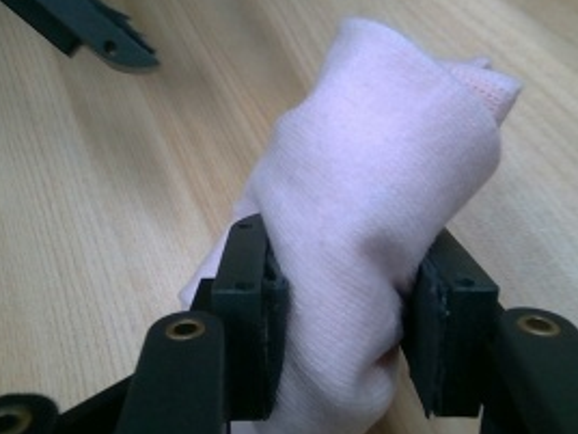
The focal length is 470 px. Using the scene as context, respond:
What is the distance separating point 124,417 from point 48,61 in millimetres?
176

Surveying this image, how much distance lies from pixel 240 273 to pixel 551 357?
0.04 metres

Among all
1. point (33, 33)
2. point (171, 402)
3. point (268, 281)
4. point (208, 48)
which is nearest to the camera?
point (171, 402)

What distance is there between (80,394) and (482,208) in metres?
0.12

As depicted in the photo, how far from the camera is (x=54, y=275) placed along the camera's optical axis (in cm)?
14.7

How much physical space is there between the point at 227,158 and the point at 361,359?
0.296 feet

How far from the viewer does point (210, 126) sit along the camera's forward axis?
0.514ft

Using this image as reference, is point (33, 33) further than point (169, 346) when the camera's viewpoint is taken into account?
Yes

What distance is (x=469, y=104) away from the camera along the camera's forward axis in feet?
0.24

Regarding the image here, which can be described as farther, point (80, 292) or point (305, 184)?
point (80, 292)

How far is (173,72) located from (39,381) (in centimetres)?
11.0

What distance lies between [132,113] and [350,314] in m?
0.12

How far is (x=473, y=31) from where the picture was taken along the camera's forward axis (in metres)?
0.15

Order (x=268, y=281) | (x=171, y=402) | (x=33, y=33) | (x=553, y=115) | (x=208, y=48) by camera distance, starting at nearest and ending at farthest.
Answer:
(x=171, y=402) → (x=268, y=281) → (x=553, y=115) → (x=208, y=48) → (x=33, y=33)

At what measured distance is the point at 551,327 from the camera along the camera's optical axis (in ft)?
0.22

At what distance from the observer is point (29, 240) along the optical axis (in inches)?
6.05

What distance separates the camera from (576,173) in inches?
5.00

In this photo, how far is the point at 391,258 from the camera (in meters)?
0.08

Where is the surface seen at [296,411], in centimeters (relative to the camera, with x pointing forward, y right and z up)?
(8.0, 0.1, -3.3)

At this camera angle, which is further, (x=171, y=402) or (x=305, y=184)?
(x=305, y=184)

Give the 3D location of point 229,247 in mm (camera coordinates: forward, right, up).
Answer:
(84, -11, -5)

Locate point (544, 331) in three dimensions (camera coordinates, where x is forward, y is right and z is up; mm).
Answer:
(66, 36, -16)

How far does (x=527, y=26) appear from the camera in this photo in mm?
148
